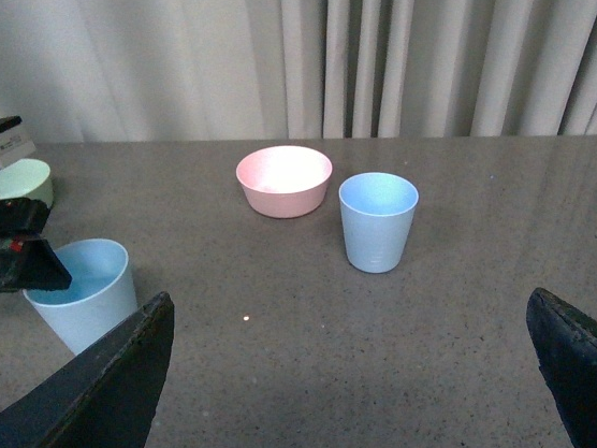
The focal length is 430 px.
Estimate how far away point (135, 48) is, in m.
0.632
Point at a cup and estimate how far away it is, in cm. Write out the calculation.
Pixel: (379, 201)
Opposite edges: (379, 172), (379, 272)
Apparent size = 272 - 172 = 100 px
True size ≈ 10.3 cm
Depth = focal length × true size / apparent size = 430 × 10.3 / 100 = 44.3 cm
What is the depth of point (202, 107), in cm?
68.5
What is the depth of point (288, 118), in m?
0.688
